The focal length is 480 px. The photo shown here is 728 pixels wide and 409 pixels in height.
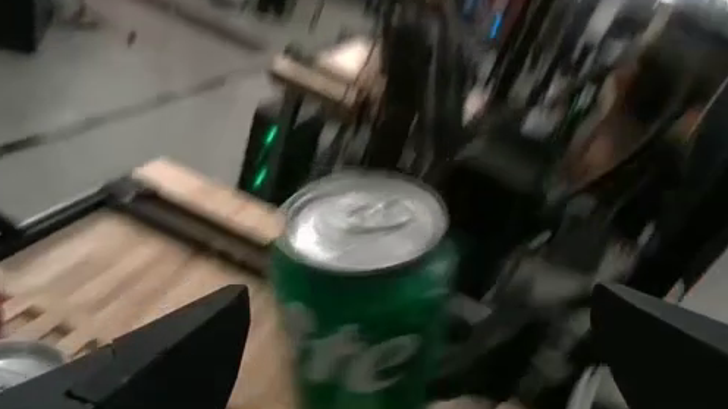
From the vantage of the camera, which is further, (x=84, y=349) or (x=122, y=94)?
(x=122, y=94)

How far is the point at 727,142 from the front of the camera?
0.489m

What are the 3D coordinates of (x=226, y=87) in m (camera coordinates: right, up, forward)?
(-1.064, 0.911, 3.777)

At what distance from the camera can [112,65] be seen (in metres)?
3.417

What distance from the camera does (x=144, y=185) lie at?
0.804 meters

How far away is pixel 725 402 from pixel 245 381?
1.834 feet

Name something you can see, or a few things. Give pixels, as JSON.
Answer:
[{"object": "can", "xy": [366, 321]}]

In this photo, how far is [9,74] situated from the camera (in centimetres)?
288.8

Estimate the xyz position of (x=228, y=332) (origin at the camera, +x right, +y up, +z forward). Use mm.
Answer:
(-27, -25, 94)

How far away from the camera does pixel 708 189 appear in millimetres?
504

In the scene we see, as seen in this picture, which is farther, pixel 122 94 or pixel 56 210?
pixel 122 94

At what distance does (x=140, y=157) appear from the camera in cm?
258.9

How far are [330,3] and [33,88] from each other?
144.78 inches

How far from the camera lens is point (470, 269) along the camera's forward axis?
269 mm

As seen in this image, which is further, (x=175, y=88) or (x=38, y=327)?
(x=175, y=88)

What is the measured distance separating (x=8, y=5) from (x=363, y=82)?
259.1cm

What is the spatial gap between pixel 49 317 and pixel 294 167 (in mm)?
1977

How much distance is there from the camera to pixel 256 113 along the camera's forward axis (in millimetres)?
2268
